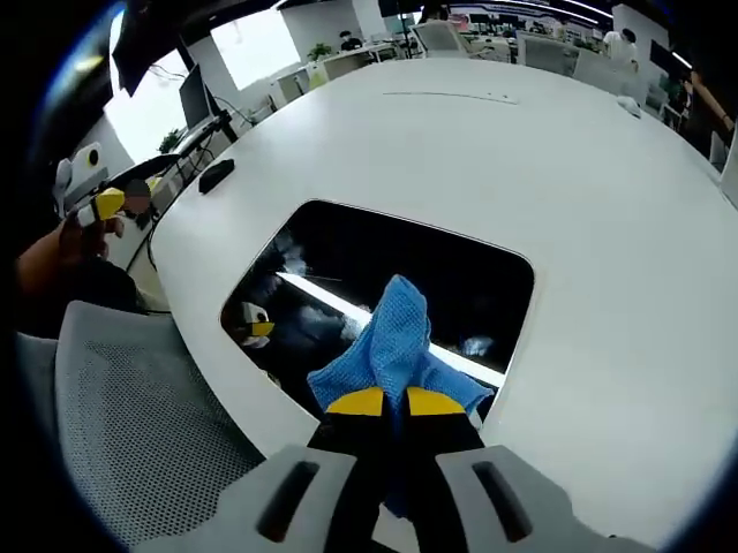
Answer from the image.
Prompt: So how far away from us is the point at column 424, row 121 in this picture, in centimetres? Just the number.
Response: 31.2

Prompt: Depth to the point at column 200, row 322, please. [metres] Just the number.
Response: 0.208

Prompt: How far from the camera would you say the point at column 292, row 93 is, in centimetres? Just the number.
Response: 329.6

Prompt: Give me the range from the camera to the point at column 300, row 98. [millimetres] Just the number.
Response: 699

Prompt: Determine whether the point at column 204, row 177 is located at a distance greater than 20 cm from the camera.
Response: yes

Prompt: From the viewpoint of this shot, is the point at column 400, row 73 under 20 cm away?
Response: no

